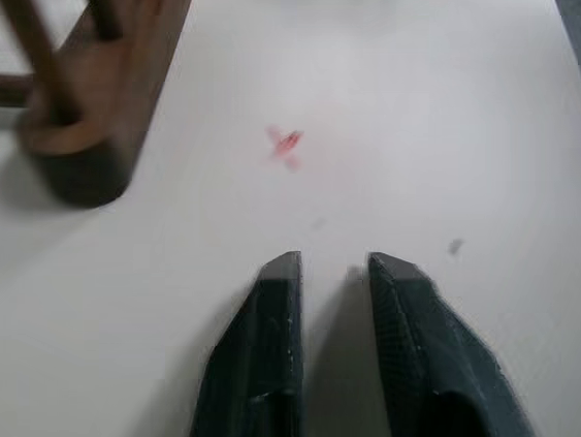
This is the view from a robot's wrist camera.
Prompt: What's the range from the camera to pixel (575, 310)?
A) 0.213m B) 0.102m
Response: B

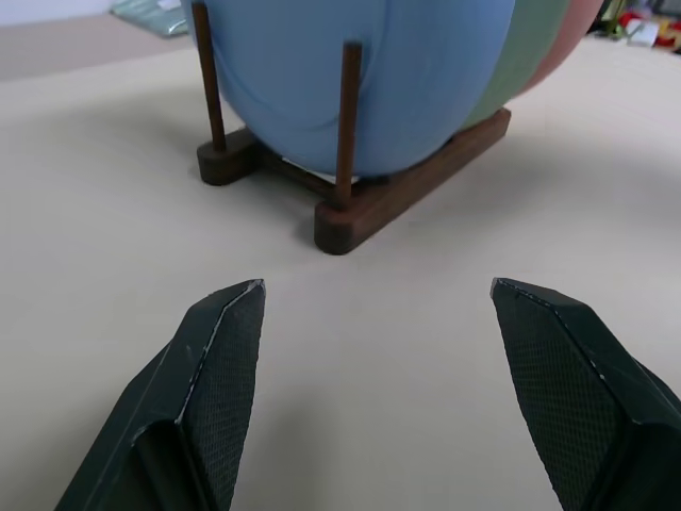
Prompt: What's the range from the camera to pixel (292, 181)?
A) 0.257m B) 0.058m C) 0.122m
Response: A

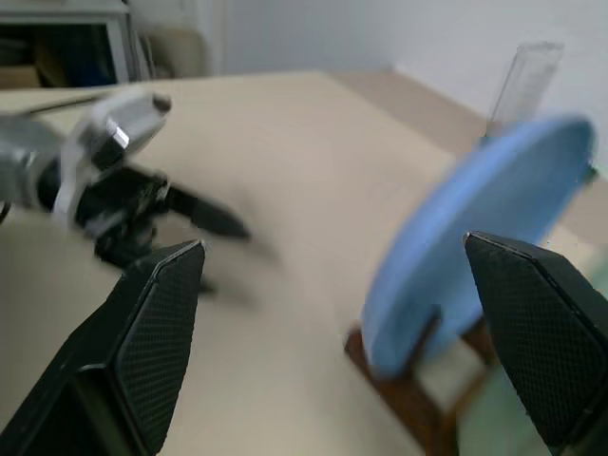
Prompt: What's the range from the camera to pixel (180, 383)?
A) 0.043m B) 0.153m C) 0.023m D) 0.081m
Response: D

